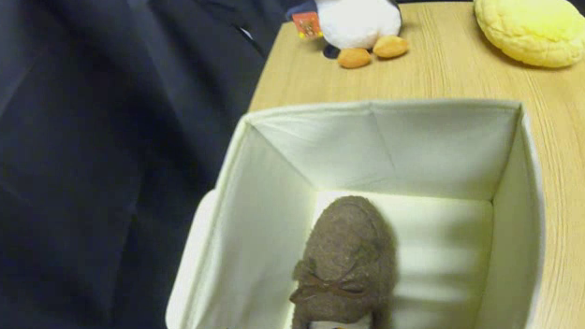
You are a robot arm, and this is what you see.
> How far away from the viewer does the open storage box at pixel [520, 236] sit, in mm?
136 millimetres
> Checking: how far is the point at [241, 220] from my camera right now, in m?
0.218 metres
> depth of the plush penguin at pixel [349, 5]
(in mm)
368 millimetres
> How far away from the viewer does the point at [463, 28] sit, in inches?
15.0 inches
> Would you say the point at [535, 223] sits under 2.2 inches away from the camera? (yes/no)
No
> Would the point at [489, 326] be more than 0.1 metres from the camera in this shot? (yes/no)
Yes
